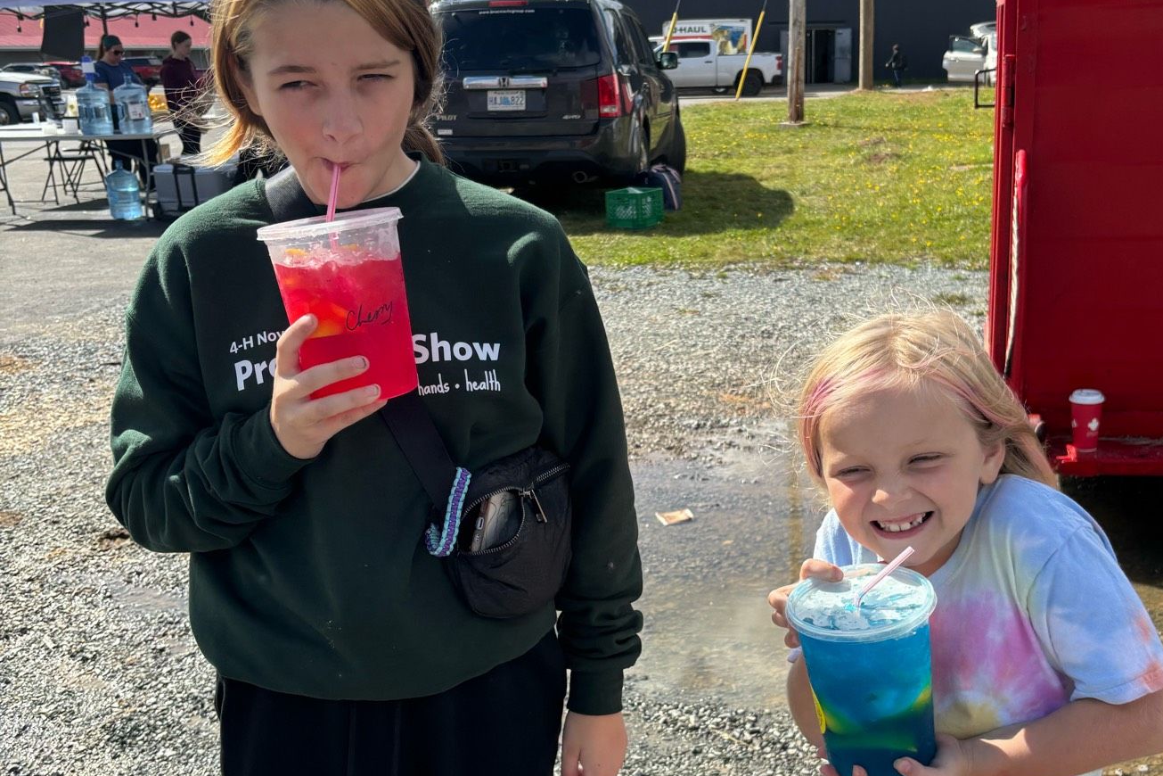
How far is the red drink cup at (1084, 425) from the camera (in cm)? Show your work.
Opposite edges: (1086, 388), (1090, 453)
Actual span ≈ 21.8 cm
Span in the image = sqrt((1090 - 1086)^2 + (453 - 388)^2) = 65 px
Focal length ≈ 1290 px
Distance = focal length * actual span / span in the image = 1290 * 21.8 / 65 = 432.6 cm
